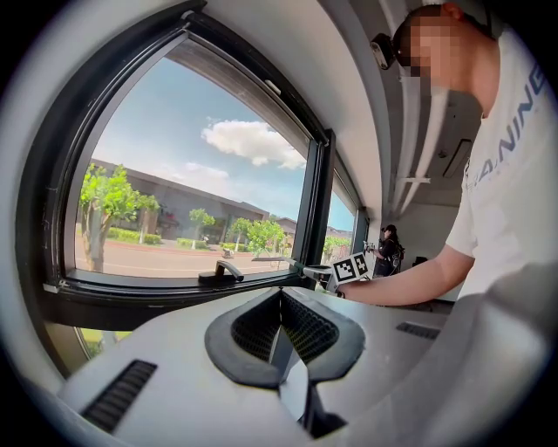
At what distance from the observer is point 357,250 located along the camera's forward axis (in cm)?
209.0

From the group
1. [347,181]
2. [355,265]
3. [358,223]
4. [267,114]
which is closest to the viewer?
[355,265]

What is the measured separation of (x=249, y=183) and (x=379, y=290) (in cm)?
52.3

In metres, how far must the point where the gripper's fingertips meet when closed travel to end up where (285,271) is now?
0.541

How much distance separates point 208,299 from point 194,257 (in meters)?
0.123

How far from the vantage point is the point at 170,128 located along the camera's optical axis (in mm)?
247

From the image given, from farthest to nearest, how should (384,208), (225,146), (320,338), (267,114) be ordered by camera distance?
(384,208), (267,114), (225,146), (320,338)

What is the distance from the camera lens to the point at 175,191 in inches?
11.38

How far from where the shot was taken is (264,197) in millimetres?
513

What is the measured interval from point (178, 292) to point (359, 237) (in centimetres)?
245.3

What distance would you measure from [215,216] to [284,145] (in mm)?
449

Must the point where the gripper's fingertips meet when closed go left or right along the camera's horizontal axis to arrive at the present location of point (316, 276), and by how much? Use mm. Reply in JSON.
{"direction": "right", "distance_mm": 106}

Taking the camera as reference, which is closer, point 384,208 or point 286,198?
point 286,198

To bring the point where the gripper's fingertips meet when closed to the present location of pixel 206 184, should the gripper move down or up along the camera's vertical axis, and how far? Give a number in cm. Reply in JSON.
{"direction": "up", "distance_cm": 16.5}

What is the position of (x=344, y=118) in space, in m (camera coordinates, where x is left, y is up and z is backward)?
(-0.365, 0.586, -0.579)

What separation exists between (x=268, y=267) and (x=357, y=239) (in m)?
2.007

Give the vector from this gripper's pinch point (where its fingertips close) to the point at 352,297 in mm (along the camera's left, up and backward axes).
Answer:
(-197, -154, -203)

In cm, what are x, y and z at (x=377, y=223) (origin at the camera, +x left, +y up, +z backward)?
(-216.4, -1.8, -251.4)

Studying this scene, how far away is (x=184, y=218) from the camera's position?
31.3 centimetres

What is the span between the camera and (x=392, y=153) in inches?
37.70

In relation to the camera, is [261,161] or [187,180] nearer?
[187,180]

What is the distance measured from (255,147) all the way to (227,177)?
170 mm

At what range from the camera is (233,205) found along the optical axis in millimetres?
420

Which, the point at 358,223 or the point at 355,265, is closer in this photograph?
the point at 355,265

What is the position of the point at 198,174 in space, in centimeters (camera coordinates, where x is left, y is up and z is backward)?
(22.8, 13.8, -32.8)

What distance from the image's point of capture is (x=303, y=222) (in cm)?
65.3

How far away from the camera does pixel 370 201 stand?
5.501 ft
